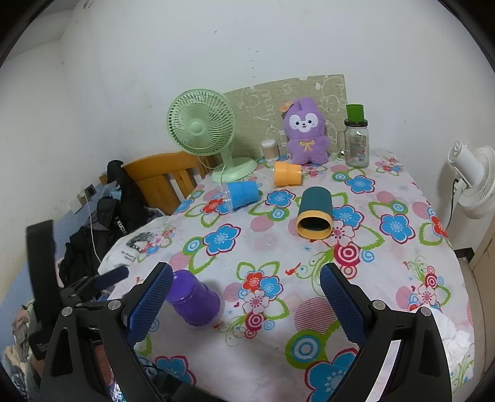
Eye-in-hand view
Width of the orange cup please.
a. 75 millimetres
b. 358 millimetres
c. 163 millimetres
a
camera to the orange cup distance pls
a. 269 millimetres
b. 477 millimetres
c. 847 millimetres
b
